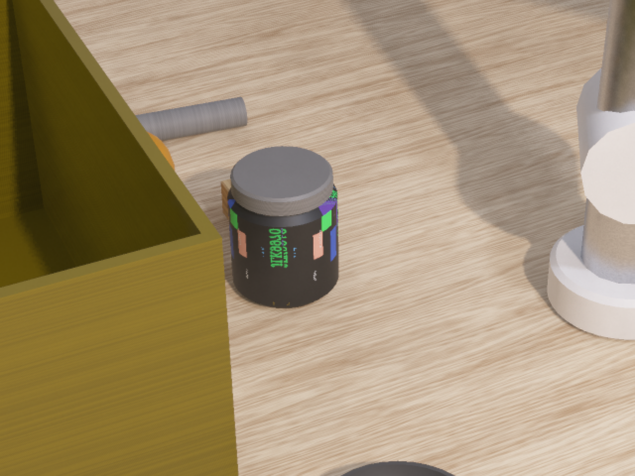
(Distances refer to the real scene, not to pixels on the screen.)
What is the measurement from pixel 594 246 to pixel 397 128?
0.288m

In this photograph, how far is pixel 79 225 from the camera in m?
1.040

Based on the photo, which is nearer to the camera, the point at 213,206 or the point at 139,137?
the point at 139,137

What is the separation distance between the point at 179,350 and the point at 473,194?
452 mm

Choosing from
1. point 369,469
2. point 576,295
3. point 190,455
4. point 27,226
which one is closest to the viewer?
point 190,455

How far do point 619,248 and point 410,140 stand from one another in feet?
0.935

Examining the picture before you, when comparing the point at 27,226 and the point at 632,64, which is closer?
the point at 632,64

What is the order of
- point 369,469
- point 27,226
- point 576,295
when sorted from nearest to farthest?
point 369,469 < point 576,295 < point 27,226

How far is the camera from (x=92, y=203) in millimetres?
979

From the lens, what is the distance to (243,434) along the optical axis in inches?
37.27

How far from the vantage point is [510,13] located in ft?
4.664

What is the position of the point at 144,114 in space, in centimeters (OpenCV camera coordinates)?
(-14.3, -10.2, 122.9)

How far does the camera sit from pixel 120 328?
0.746 m

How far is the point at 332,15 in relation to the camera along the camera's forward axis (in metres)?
1.426

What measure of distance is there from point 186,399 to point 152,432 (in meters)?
0.026

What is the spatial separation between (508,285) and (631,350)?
10.7 centimetres

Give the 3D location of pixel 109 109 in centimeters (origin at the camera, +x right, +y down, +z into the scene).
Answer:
(-12.1, -7.5, 86.3)

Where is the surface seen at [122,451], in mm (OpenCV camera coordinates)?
(-104, 114, 790)

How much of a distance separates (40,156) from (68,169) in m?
0.099

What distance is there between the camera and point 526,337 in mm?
1021

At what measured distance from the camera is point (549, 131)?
1243 mm

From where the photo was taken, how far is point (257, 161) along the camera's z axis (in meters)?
1.036

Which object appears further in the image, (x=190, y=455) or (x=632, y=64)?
(x=632, y=64)
